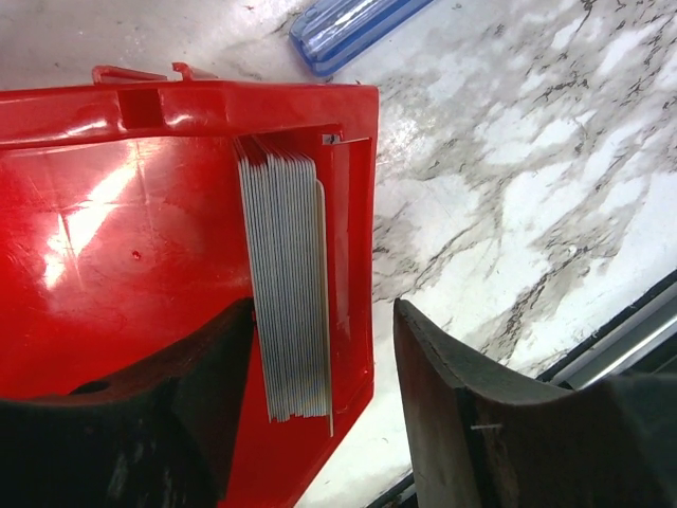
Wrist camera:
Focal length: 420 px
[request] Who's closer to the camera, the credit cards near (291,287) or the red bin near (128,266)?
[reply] the credit cards
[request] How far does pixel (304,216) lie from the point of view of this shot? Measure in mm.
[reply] approx. 114 mm
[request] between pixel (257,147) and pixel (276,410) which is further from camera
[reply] pixel (276,410)
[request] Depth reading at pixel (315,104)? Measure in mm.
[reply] approx. 103 mm
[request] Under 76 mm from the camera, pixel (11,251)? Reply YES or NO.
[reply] NO
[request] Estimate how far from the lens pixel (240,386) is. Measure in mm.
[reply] approx. 126 mm
